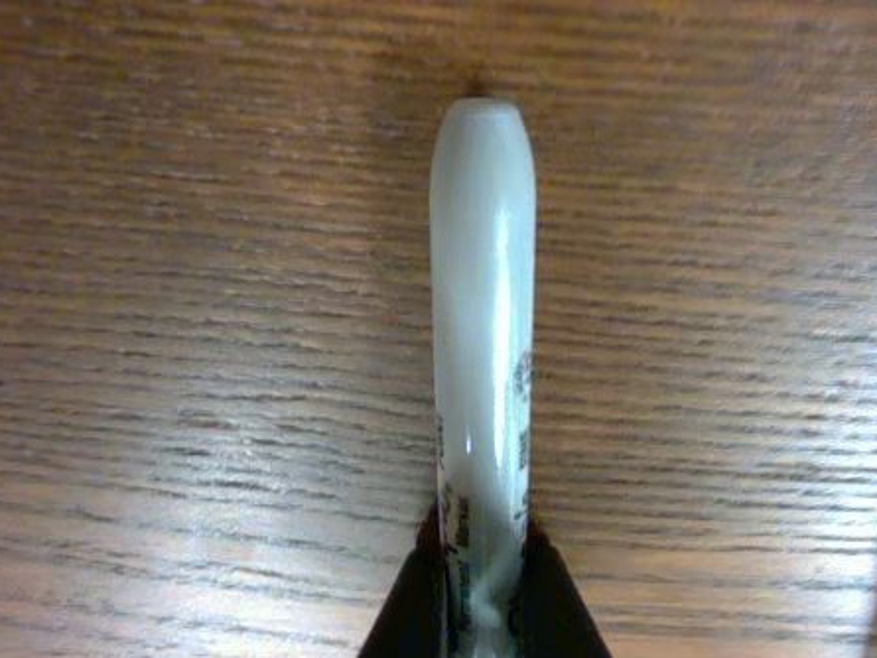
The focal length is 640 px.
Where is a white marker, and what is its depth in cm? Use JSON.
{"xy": [481, 160], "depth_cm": 6.2}
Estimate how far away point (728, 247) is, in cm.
7.2
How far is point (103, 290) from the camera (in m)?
0.077
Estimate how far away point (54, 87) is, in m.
0.066
